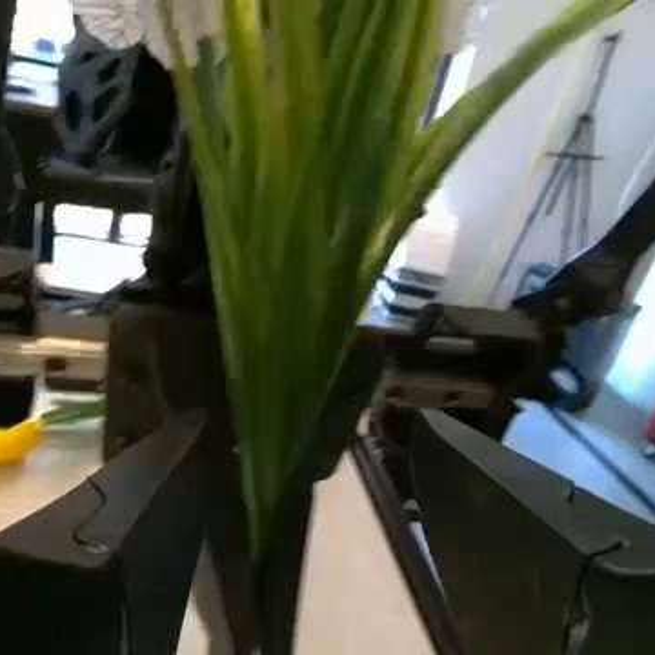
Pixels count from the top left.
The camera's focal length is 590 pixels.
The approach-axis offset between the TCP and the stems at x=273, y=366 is 0.013 m.
